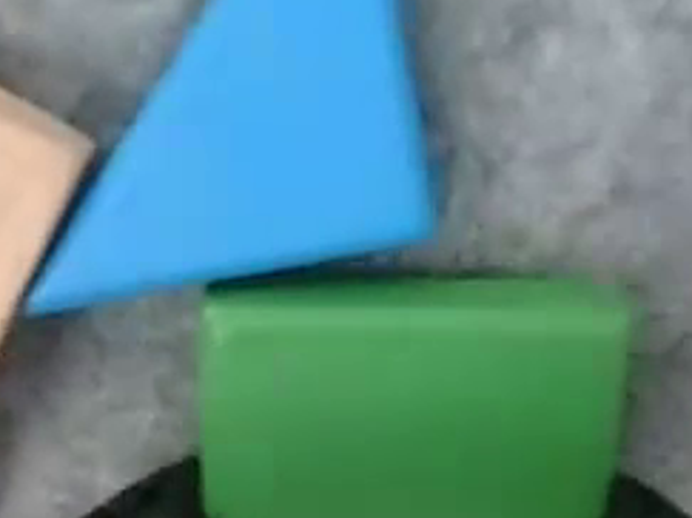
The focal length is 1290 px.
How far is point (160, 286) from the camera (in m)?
0.106
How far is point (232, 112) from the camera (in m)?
0.103
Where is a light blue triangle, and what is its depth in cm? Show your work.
Location: (266, 126)
Opposite edges: (179, 47), (435, 213)
Span in pixels = sqrt((435 - 179)^2 + (213 - 47)^2) = 305 px
Physical span ≈ 2.4 cm
Depth = focal length * physical span / span in pixels = 1290 * 2.4 / 305 = 10.2 cm
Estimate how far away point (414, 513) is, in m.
0.111
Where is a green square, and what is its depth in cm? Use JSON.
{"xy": [417, 465], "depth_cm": 11.0}
